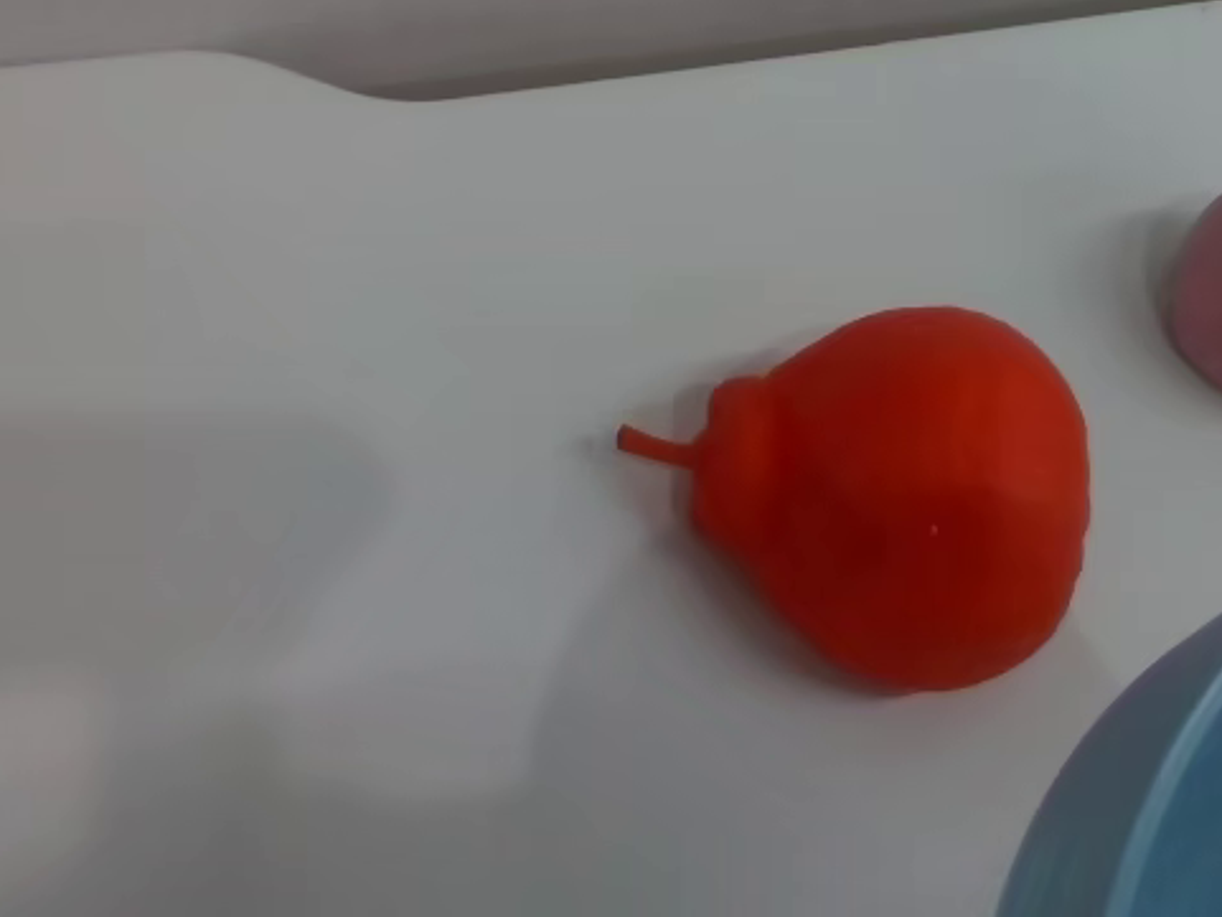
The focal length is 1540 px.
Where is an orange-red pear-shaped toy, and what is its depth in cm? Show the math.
Location: (900, 491)
Edges: (811, 343), (969, 684)
Apparent size = √((969 - 811)² + (684 - 343)²) = 376 px
Real size ≈ 8.1 cm
Depth = focal length · real size / apparent size = 1540 · 8.1 / 376 = 33.2 cm
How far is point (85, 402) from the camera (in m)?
0.332
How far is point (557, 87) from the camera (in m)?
0.415
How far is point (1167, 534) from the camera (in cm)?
39.5
